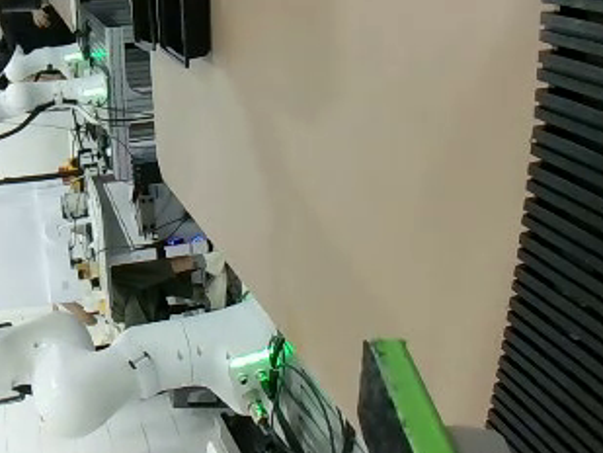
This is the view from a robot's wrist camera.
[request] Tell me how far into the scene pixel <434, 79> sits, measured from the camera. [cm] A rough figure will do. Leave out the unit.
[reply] 39
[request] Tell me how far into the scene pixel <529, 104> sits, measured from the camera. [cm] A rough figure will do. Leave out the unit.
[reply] 32
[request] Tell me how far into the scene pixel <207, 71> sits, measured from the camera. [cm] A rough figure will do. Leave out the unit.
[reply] 80
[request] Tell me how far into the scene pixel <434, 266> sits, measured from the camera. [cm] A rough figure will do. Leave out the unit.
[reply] 42
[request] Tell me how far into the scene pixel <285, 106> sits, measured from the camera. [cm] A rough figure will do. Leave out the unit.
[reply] 60
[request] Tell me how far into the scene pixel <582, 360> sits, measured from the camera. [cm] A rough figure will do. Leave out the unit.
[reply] 28
